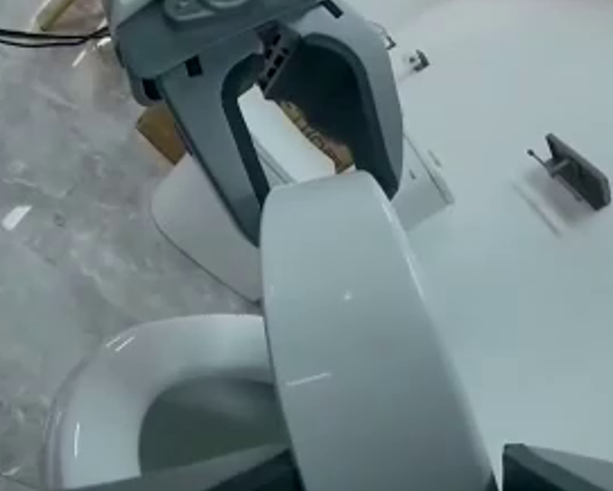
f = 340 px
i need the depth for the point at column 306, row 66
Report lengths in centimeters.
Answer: 20.1
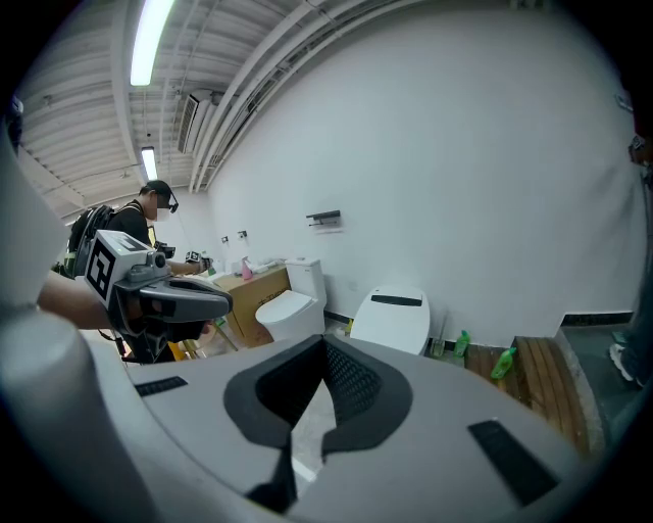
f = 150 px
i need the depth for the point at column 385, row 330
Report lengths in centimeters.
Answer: 75.7
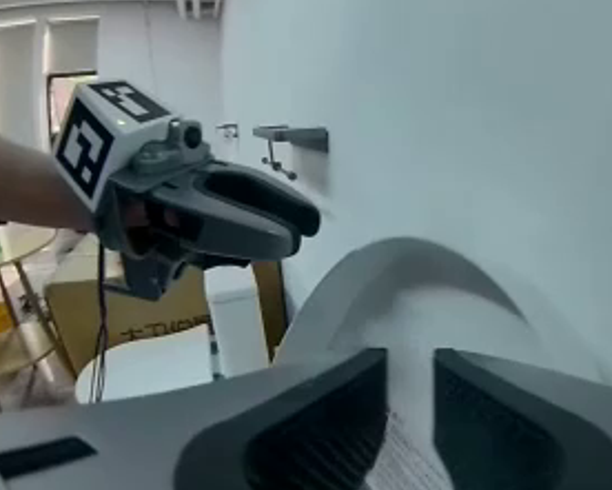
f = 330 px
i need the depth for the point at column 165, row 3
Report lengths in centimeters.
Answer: 399.3
